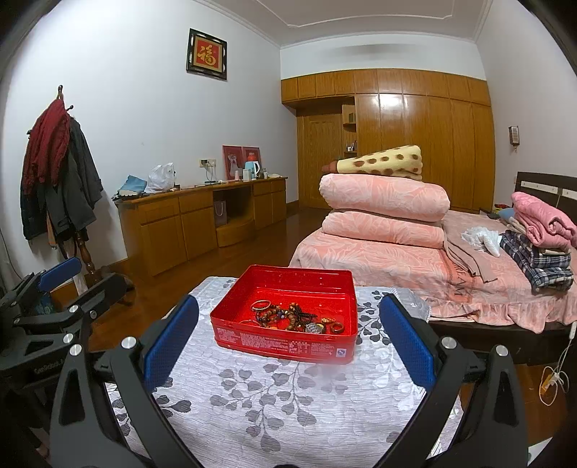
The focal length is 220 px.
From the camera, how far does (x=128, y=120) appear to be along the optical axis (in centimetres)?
138.5

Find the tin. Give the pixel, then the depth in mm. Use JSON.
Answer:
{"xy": [288, 343], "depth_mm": 318}

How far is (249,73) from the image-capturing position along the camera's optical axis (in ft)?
8.527

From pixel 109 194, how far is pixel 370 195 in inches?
76.79

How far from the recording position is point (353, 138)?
3309 millimetres

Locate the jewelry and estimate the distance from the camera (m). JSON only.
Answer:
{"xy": [295, 316], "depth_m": 0.434}

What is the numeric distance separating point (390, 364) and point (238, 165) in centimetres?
289.1

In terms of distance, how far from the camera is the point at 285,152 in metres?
3.770

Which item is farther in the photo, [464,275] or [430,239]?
[430,239]

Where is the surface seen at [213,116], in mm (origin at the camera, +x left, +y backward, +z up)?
(909, -2270, 1435)

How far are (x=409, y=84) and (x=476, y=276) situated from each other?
321.5 centimetres

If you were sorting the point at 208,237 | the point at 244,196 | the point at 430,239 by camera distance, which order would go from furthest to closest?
1. the point at 244,196
2. the point at 208,237
3. the point at 430,239

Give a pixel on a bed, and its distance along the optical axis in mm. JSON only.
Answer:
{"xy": [396, 266], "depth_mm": 794}

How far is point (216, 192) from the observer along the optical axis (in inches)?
83.57

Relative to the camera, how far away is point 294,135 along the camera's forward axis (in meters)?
3.967

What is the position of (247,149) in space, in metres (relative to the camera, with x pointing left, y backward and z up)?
(0.582, -2.903, 1.222)

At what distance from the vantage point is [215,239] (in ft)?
6.670

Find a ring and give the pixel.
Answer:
[338,327]

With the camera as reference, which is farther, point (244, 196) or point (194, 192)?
point (244, 196)

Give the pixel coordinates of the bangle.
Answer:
[260,306]

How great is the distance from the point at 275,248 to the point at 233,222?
1.780 ft

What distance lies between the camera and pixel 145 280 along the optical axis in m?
1.527
